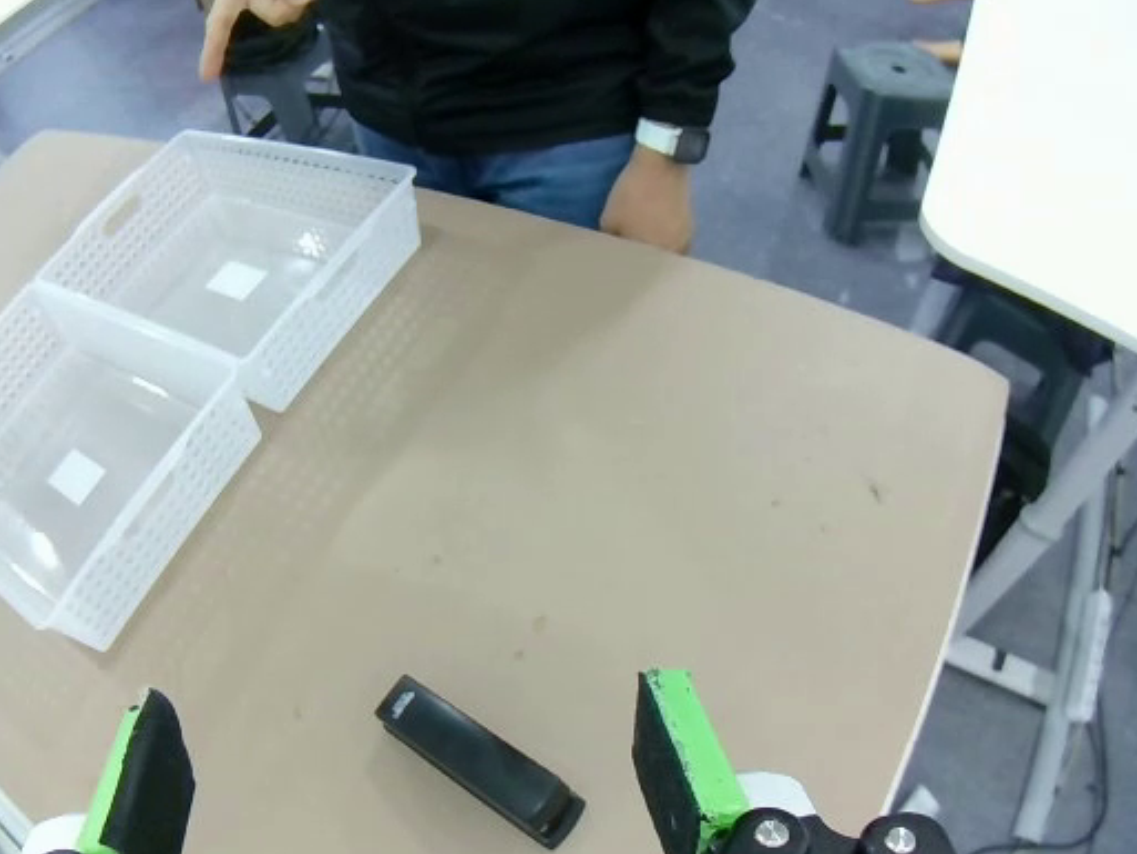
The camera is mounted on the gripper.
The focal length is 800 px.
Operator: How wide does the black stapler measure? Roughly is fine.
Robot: 3 centimeters.
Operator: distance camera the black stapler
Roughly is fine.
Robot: 39 centimeters.
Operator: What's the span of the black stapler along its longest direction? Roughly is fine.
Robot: 12 centimeters.
